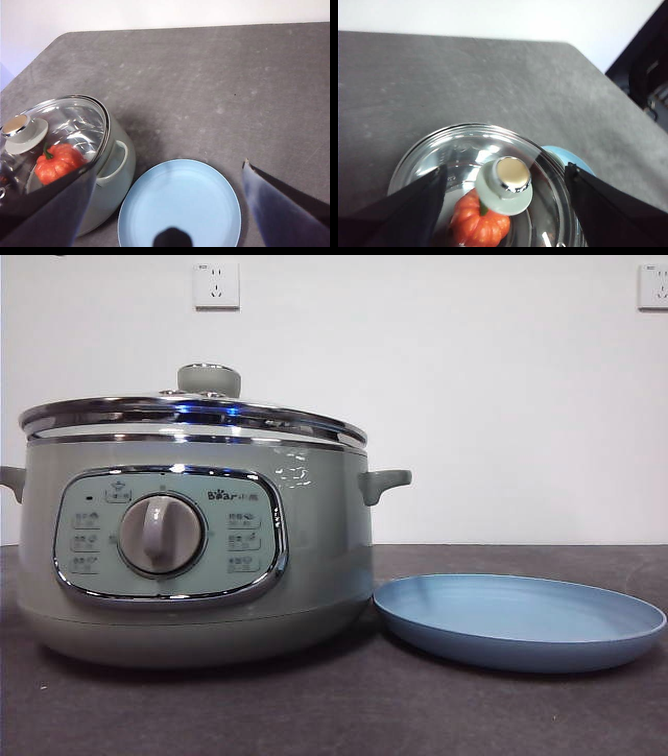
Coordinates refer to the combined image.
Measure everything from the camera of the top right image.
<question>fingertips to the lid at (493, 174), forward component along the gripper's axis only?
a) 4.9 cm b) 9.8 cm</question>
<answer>b</answer>
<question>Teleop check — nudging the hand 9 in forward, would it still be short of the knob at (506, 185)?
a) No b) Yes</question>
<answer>a</answer>
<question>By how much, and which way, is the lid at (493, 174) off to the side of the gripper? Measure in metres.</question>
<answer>0.014 m left</answer>
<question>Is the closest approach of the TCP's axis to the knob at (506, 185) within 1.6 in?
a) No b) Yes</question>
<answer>a</answer>
